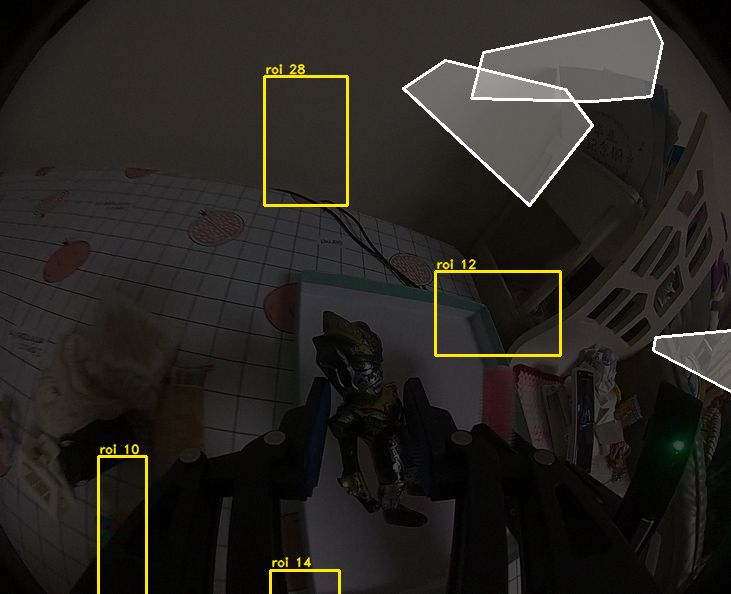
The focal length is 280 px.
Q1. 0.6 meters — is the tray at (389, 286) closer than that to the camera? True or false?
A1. true

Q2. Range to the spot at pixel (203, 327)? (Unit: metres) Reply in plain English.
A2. From the viewpoint of this photo, the spot at pixel (203, 327) is 0.212 meters away.

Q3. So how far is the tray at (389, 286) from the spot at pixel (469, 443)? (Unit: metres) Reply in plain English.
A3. From the tray at (389, 286) to the spot at pixel (469, 443) it is 0.225 meters.

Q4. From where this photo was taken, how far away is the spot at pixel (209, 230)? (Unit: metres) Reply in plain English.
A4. From the lens, the spot at pixel (209, 230) is about 0.278 meters away.

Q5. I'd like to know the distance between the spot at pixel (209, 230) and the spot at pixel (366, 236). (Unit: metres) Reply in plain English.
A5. In the real scene, the spot at pixel (209, 230) and the spot at pixel (366, 236) are separated by 0.199 meters, point to point.

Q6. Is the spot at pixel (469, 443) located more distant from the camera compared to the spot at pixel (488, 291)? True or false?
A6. false

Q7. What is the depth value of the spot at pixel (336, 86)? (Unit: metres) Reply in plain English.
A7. The range from the camera to the spot at pixel (336, 86) is 0.310 meters.

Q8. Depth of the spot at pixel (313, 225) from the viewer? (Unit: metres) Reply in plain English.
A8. From the viewpoint of this photo, the spot at pixel (313, 225) is 0.352 meters away.

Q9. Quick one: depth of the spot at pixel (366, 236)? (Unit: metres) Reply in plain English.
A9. The spot at pixel (366, 236) has a depth from the camera of 0.362 meters.

